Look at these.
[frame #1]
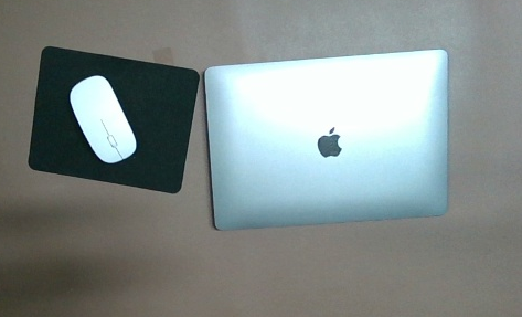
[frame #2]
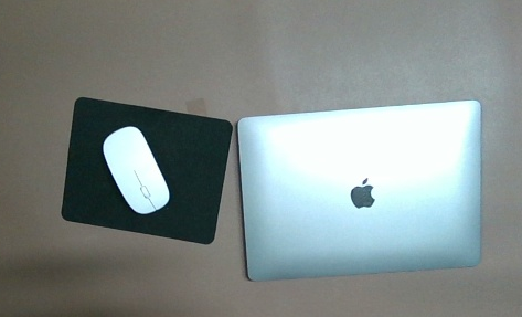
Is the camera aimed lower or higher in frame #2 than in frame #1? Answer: Higher.
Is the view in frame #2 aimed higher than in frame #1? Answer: Yes.
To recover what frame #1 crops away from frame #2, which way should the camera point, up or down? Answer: Up.
